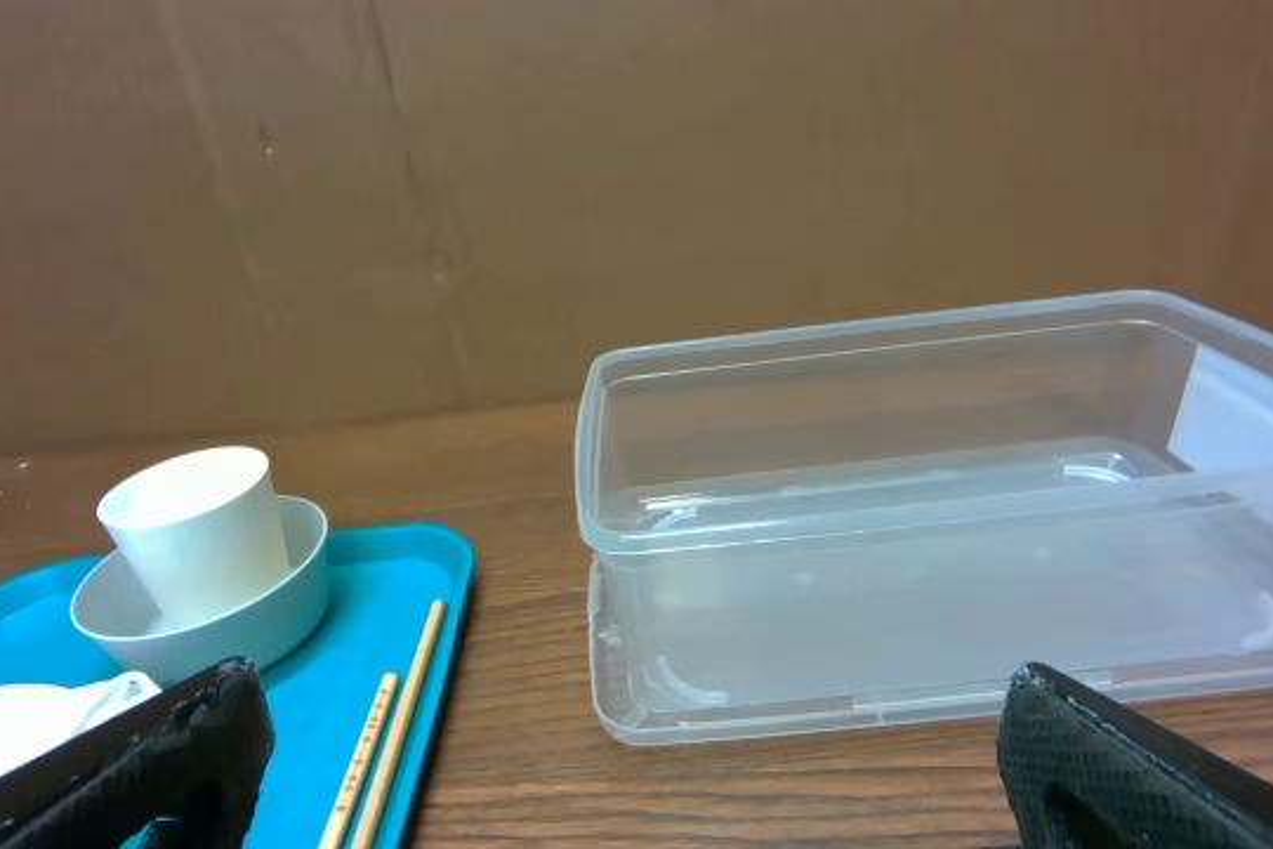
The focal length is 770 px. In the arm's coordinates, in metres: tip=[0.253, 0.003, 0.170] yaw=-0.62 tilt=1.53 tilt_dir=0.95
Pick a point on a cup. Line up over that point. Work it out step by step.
Cup: at (189, 517)
Spot straight below the gripper: below the picture
Error right in the picture ≈ -0.209 m
Error up in the picture ≈ 0.214 m
Picture right, in the arm's axes = (cos(yaw), sin(yaw)) = (cos(-0.62), sin(-0.62)) = (0.814, -0.581)
Picture up, in the arm's axes = (-sin(yaw), cos(yaw)) = (0.581, 0.814)
Move = error right · picture right + error up · picture up = -0.209 · (0.814, -0.581) + 0.214 · (0.581, 0.814) = (-0.046, 0.296) m
Goal = tip + move = (0.253, 0.003) + (-0.046, 0.296) = (0.207, 0.299) m
Distance to move = √((-0.046)² + 0.296²) = 0.300 m
Lined up before the move (within 0.02 m)? 0.300 ≥ 0.02, so no
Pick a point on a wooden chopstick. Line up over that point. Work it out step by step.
Wooden chopstick: at (413, 682)
Spot straight below the gripper: below the picture
Error right in the picture ≈ -0.122 m
Error up in the picture ≈ 0.191 m
Picture right, in the arm's axes = (cos(yaw), sin(yaw)) = (cos(-0.62), sin(-0.62)) = (0.814, -0.581)
Picture up, in the arm's axes = (-sin(yaw), cos(yaw)) = (0.581, 0.814)
Move = error right · picture right + error up · picture up = -0.122 · (0.814, -0.581) + 0.191 · (0.581, 0.814) = (0.012, 0.226) m
Goal = tip + move = (0.253, 0.003) + (0.012, 0.226) = (0.265, 0.229) m
Distance to move = √(0.012² + 0.226²) = 0.226 m
Lined up before the move (within 0.02 m)? 0.226 ≥ 0.02, so no
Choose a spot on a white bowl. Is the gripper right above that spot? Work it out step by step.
White bowl: at (262, 628)
Spot straight below the gripper: below the picture
Error right in the picture ≈ -0.193 m
Error up in the picture ≈ 0.206 m
Picture right, in the arm's axes = (cos(yaw), sin(yaw)) = (cos(-0.62), sin(-0.62)) = (0.814, -0.581)
Picture up, in the arm's axes = (-sin(yaw), cos(yaw)) = (0.581, 0.814)
Move = error right · picture right + error up · picture up = -0.193 · (0.814, -0.581) + 0.206 · (0.581, 0.814) = (-0.037, 0.280) m
Goal = tip + move = (0.253, 0.003) + (-0.037, 0.280) = (0.216, 0.283) m
Distance to move = √((-0.037)² + 0.280²) = 0.282 m
Lined up (within 0.02 m)? 0.282 ≥ 0.02, so no
